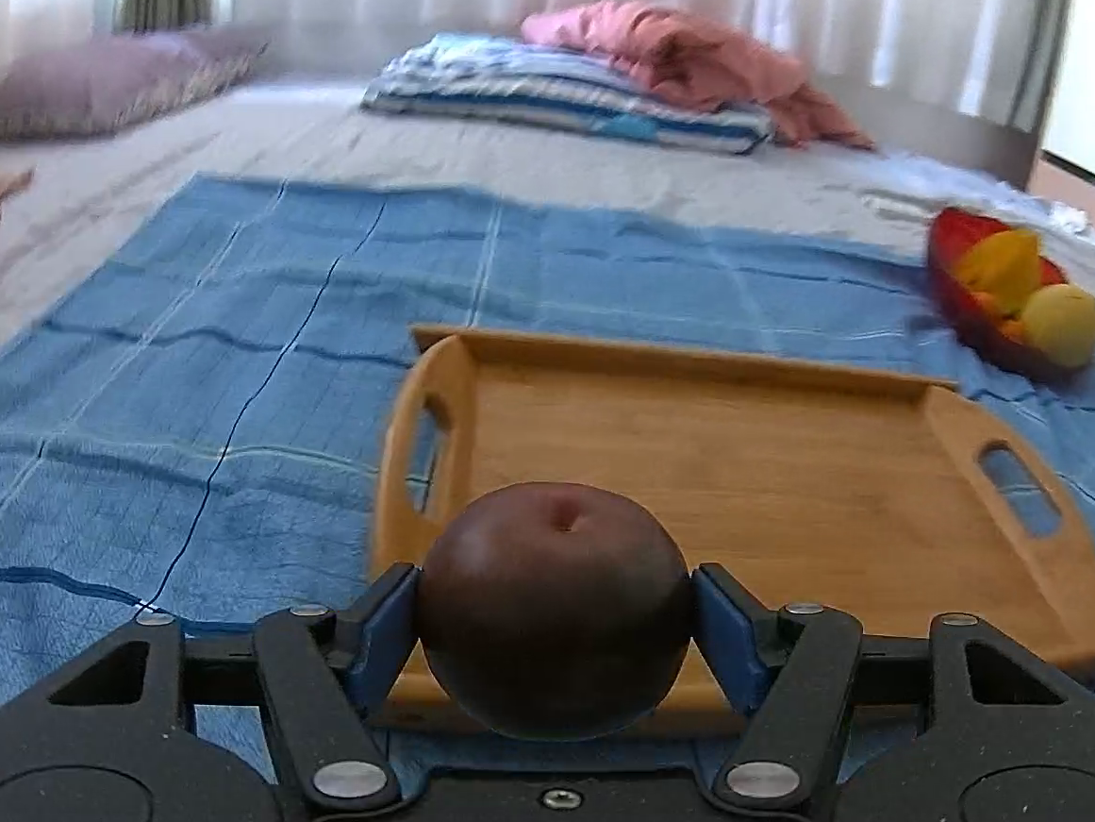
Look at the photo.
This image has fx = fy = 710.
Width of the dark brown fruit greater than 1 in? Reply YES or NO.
YES
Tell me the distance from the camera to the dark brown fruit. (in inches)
4.6 in
